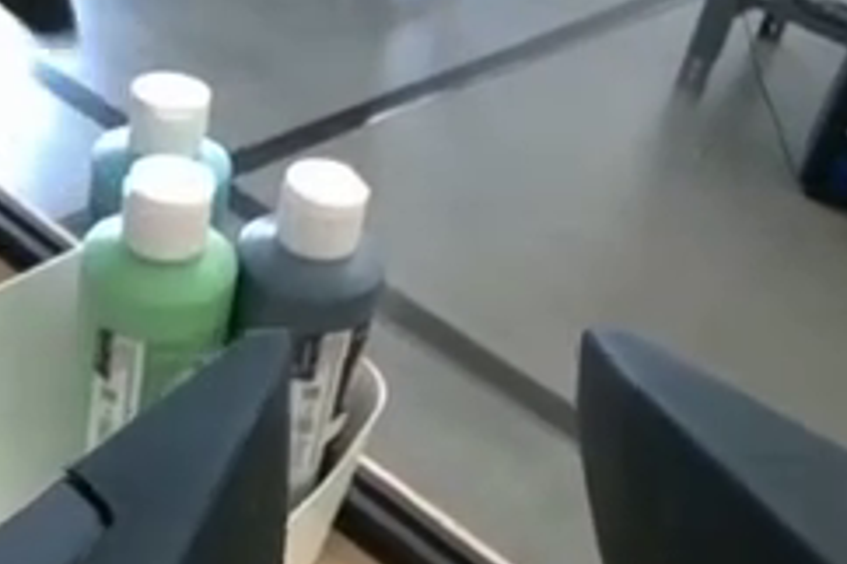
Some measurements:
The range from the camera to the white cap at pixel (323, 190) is 361 millimetres.
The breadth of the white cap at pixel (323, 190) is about 26 millimetres.
